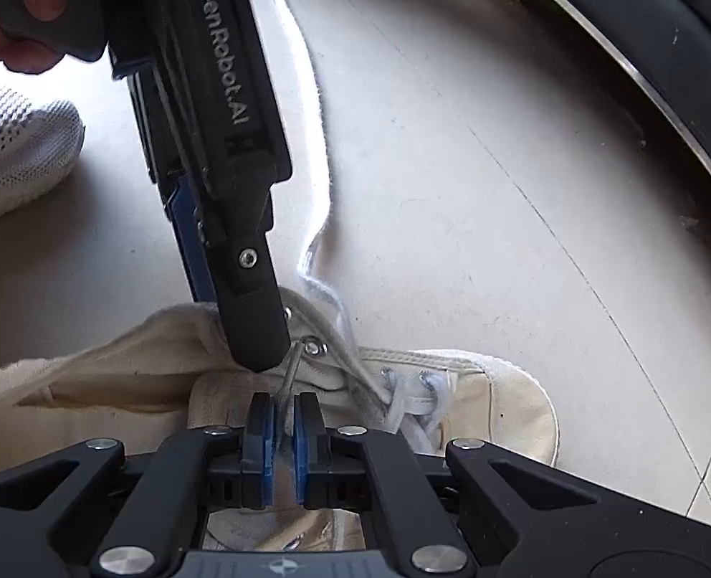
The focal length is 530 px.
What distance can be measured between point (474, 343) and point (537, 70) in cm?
40.7

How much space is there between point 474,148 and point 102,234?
27.6 cm

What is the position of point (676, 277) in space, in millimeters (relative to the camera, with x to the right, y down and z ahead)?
(311, -11, 450)

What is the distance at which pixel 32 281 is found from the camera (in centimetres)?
19.0

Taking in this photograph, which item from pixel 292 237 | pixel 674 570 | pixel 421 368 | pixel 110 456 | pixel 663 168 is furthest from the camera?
pixel 663 168

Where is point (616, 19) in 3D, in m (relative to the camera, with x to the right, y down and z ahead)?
(0.256, -0.251, 0.422)

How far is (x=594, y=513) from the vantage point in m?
0.067

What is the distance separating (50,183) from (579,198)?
395 mm

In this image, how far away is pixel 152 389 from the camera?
0.152 meters

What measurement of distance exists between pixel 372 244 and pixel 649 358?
23.7cm

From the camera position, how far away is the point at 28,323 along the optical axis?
18.0 centimetres

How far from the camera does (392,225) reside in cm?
30.1

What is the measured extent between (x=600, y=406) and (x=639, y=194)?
299 millimetres

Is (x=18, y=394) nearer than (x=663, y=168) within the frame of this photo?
Yes

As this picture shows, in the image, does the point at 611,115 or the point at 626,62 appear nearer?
the point at 626,62

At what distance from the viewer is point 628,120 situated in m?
0.616

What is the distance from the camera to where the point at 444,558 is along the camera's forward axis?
0.196 ft

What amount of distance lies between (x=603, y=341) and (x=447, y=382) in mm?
210

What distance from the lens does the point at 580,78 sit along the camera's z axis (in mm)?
610

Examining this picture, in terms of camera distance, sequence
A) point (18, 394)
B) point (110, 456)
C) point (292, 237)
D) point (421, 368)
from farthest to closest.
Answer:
point (292, 237)
point (421, 368)
point (18, 394)
point (110, 456)

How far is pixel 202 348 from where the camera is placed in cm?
15.4

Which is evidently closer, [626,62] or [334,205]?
[334,205]

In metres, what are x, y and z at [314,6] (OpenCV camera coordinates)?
(-0.029, -0.238, 0.409)
